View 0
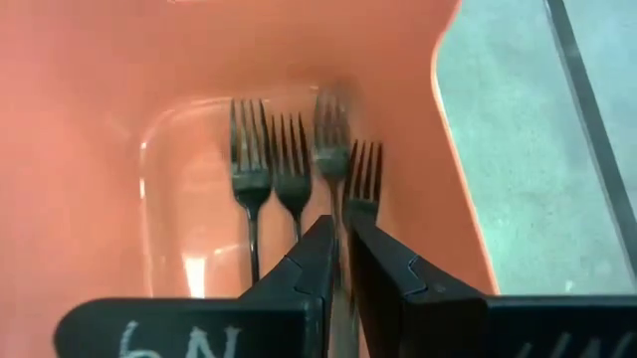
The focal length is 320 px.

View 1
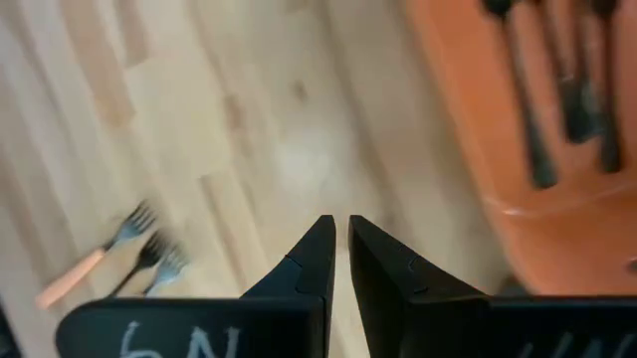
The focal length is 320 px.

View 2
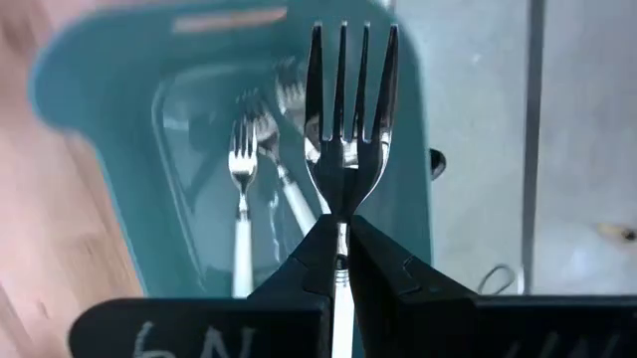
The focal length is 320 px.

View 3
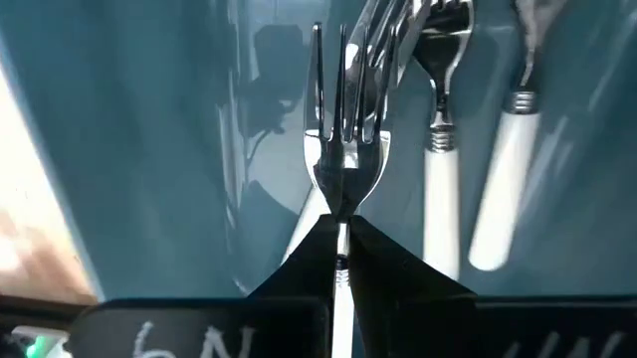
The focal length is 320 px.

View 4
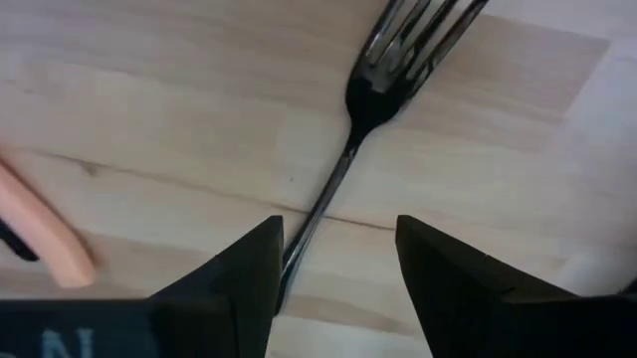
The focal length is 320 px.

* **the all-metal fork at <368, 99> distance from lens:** 127 millimetres.
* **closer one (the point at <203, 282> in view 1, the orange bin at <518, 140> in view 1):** The orange bin at <518, 140> in view 1.
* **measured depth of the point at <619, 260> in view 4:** 160 millimetres.
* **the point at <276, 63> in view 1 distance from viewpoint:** 295 millimetres.
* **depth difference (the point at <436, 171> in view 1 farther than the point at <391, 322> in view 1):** 210 millimetres.
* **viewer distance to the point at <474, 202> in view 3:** 146 millimetres.
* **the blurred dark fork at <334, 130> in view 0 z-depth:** 209 millimetres.
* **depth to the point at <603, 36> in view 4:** 106 millimetres.
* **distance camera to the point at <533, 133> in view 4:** 128 millimetres.
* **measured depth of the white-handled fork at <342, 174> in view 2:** 101 millimetres.
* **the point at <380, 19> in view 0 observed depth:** 156 millimetres.
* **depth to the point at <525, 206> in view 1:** 263 millimetres.
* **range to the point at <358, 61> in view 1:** 280 millimetres.
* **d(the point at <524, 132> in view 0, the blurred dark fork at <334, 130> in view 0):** 1244 millimetres.
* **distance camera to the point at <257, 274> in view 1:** 327 millimetres.
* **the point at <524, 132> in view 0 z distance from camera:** 1186 millimetres.
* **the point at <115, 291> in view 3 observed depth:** 119 millimetres.
